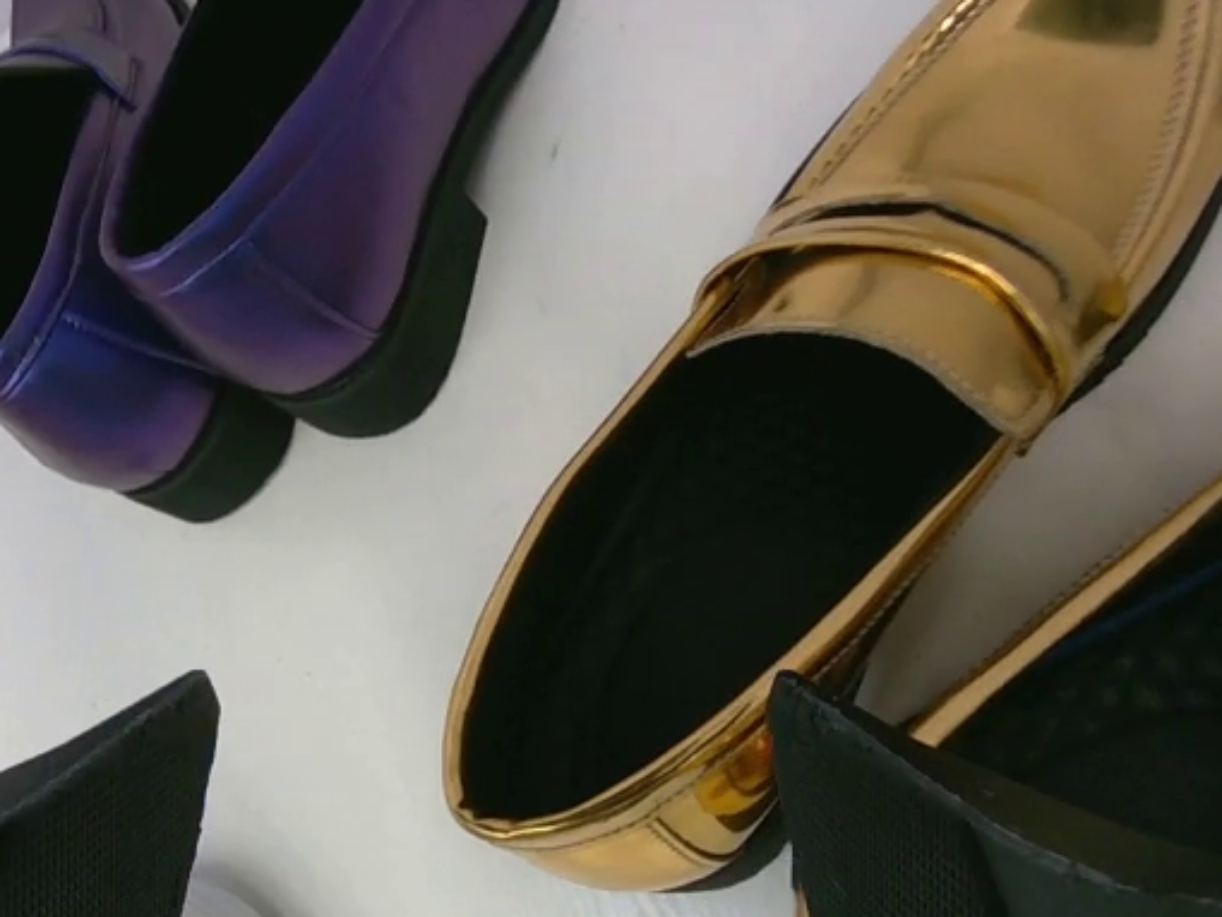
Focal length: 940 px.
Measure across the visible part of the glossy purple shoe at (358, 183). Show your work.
Real size ≈ 11.0 cm
Edge pixels: (144, 121), (483, 220)
Size in pixels = √((483 - 144)² + (220 - 121)²) = 353 px
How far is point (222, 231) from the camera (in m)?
0.248
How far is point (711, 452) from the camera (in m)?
0.210
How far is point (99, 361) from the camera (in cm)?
28.7
